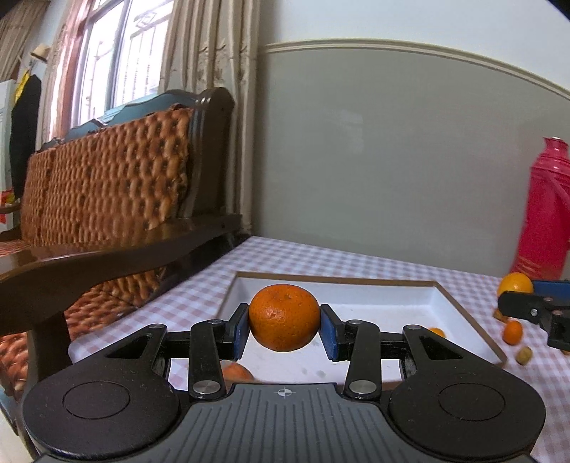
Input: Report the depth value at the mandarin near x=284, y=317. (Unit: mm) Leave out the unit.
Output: 127
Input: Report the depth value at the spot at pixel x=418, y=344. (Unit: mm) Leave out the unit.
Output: 80
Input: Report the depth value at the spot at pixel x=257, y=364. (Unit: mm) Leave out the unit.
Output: 268
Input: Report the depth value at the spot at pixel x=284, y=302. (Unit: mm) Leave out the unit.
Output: 133
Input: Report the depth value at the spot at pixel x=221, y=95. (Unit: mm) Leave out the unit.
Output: 567
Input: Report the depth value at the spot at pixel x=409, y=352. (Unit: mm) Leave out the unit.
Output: 79
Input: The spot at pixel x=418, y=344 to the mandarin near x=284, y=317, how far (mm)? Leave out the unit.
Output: 67
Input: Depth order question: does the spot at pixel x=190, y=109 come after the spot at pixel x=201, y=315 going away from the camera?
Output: yep
